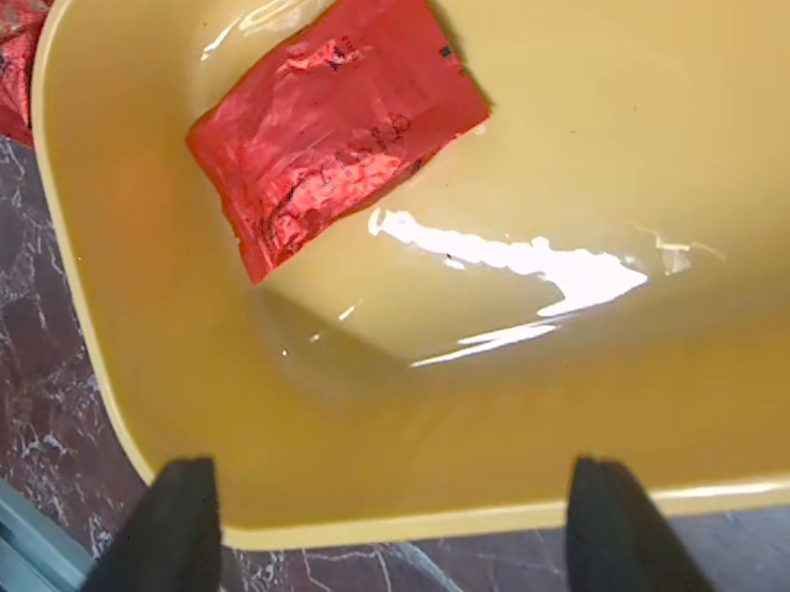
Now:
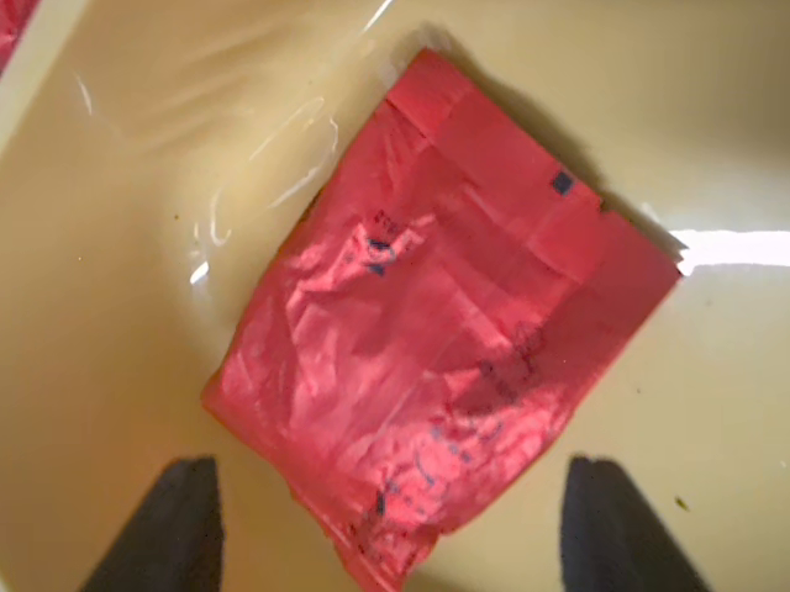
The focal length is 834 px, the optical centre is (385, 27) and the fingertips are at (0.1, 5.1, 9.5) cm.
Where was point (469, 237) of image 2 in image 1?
[388, 64]
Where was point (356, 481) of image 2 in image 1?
[279, 179]
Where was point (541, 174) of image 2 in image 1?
[435, 45]
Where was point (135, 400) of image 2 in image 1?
[138, 129]
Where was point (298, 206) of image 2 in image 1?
[288, 35]
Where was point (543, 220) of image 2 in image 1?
[428, 68]
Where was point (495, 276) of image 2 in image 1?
[394, 87]
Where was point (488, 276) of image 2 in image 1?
[391, 86]
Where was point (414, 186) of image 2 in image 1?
[368, 29]
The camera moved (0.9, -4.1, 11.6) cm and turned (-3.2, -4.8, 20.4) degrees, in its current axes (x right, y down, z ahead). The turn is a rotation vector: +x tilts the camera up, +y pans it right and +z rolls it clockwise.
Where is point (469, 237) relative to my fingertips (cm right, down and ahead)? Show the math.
Match in image 1: (388, 64)
Lens distortion: small
Without the rotation = (388, 64) rotated by (3.2, 4.8, -20.4) degrees = (461, 3)
Parallax in y = 3 - 237 = -234 px
Pixels from centre = 3 - 27 = -24 px
Depth = (focal length × move down - pixels from centre × move ahead) / parallax = (834 × (-4.1) - (-24) × 11.6) / (-234) = (-3419.4 - (-278.4)) / (-234) = -3141 / (-234) = 13.4 cm
Right of the camera ≈ 1.4 cm
Down from the camera ≈ 3.2 cm
Offset = (right, down, depth) - fingertips = (1.4, 3.2, 13.4) - (0.1, 5.1, 9.5) = (1.3, -1.9, 3.9) cm
Would closing now pinch that exact spot? no
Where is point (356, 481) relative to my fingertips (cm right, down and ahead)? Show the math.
Match in image 1: (279, 179)
Lens distortion: small
Without the rotation = (279, 179) rotated by (3.2, 4.8, -20.4) degrees = (399, 146)
Parallax in y = 146 - 481 = -335 px
Pixels from centre = 146 - 27 = 119 px
Depth = (focal length × move down - pixels from centre × move ahead) / parallax = (834 × (-4.1) - 119 × 11.6) / (-335) = (-3419.4 - 1380.4) / (-335) = -4799.8 / (-335) = 14.3 cm
Right of the camera ≈ -0.5 cm
Down from the camera ≈ 7.3 cm
Offset = (right, down, depth) - fingertips = (-0.5, 7.3, 14.3) - (0.1, 5.1, 9.5) = (-0.6, 2.2, 4.8) cm
Would closing now pinch that exact spot? no
